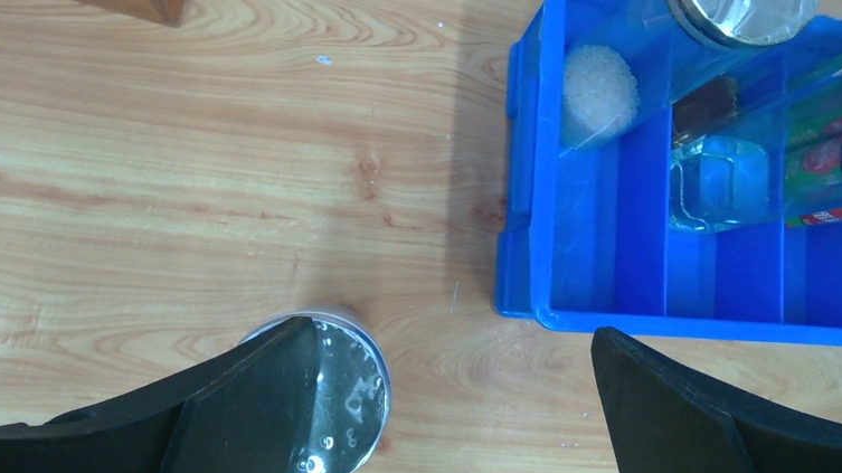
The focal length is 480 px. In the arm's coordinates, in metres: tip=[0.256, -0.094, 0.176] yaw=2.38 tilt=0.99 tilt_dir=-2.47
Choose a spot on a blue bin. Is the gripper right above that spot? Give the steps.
Blue bin: at (769, 282)
Going straight down, the gripper lands at: (399, 327)
Error right in the image ≈ 0.229 m
Error up in the image ≈ 0.033 m
Image right, in the arm's axes = (cos(yaw), sin(yaw)) = (cos(2.38), sin(2.38)) = (-0.724, 0.690)
Image up, in the arm's axes = (-sin(yaw), cos(yaw)) = (-0.690, -0.724)
Move = error right × image right + error up × image up = 0.229 × (-0.724, 0.690) + 0.033 × (-0.690, -0.724) = (-0.189, 0.134) m
Target = tip + move = (0.256, -0.094) + (-0.189, 0.134) = (0.067, 0.040) m
Length of the move = √((-0.189)² + 0.134²) = 0.232 m
Lined up (within 0.02 m)? 0.232 ≥ 0.02, so no
